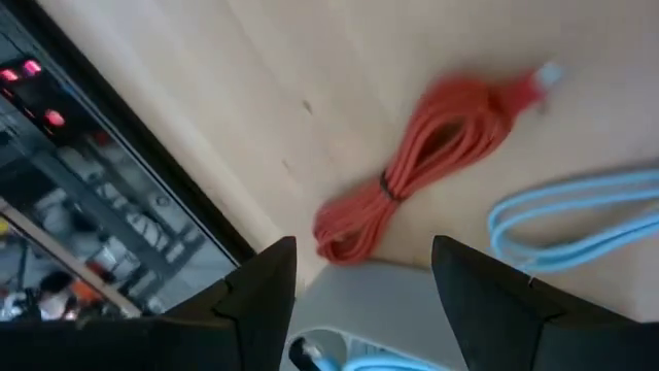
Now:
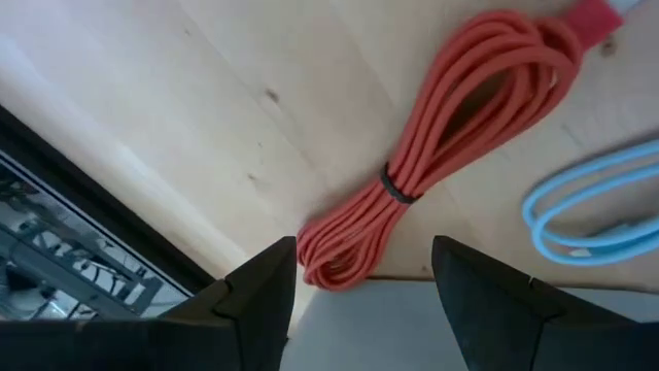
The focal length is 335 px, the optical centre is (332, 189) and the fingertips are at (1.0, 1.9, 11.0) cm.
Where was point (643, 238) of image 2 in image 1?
[578, 252]
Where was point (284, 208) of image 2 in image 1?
[307, 191]
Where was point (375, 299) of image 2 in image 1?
[371, 276]
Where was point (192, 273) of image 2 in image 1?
[228, 235]
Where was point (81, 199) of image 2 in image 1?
[148, 155]
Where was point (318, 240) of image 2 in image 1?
[330, 221]
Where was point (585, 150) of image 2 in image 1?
[534, 180]
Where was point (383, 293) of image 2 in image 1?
[378, 272]
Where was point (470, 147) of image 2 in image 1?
[436, 168]
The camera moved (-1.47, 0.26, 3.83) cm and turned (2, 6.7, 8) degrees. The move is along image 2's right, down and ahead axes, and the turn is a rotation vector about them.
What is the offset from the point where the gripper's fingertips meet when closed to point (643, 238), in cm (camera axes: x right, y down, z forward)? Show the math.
In image 1: (578, 252)
Lens distortion: small
Corrected for the turn = (578, 252) rotated by (-2, -6.7, -8) degrees = (530, 229)
Parallax in x = 530 − 643 = -113 px
Pixels from centre = 530 − 332 = 198 px
Depth = (focal length × move right − pixels from centre × move ahead) / parallax = (335 × (-1.47) − 198 × 3.83) / (-113) = (-492.45 − 758.34) / (-113) = -1250.79 / (-113) = 11.1 cm
Right of the camera ≈ 10.5 cm
Down from the camera ≈ 1.7 cm
Offset = (right, down, depth) − fingertips = (10.5, 1.7, 11.1) − (1.0, 1.9, 11.0) = (9.5, -0.2, 0.1) cm
Would closing now pinch that exact spot? no
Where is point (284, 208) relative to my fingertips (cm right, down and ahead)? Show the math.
In image 1: (307, 191)
Lens distortion: small
Corrected for the turn = (307, 191) rotated by (-2, -6.7, -8) degrees = (269, 209)
Parallax in x = 269 − 284 = -15 px
Pixels from centre = 269 − 332 = -63 px
Depth = (focal length × move right − pixels from centre × move ahead) / parallax = (335 × (-1.47) − (-63) × 3.83) / (-15) = (-492.45 − (-241.29)) / (-15) = -251.16 / (-15) = 16.7 cm
Right of the camera = (x − centre x) × depth / focal length = (284 − 332) × 16.7 / 335 = -2.4 cm
Down from the camera = (y − centre y) × depth / focal length = (208 − 189) × 16.7 / 335 = 0.9 cm
Offset = (right, down, depth) − fingertips = (-2.4, 0.9, 16.7) − (1.0, 1.9, 11.0) = (-3.4, -1.0, 5.7) cm
Would closing now pinch that exact spot? no
